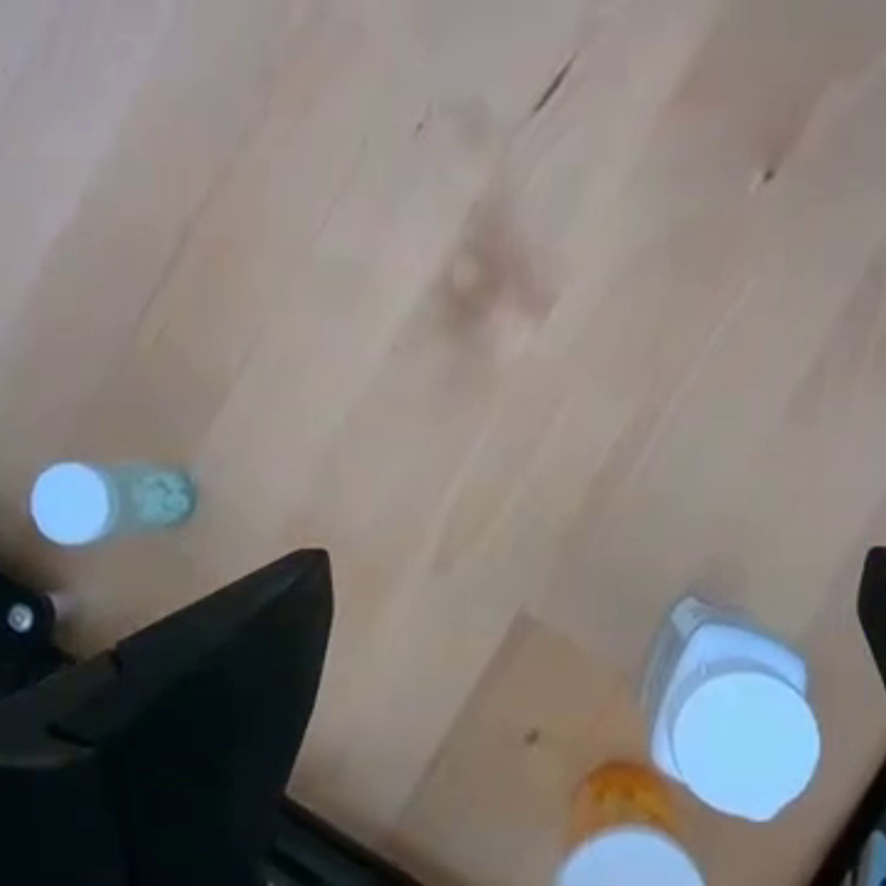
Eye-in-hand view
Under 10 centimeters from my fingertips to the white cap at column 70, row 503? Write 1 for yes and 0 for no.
0
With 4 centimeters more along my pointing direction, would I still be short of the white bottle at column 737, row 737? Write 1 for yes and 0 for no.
1
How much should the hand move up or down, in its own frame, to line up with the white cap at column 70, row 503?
1.8 inches down
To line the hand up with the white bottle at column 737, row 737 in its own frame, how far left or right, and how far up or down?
1.9 inches to the right, then 3.5 inches down
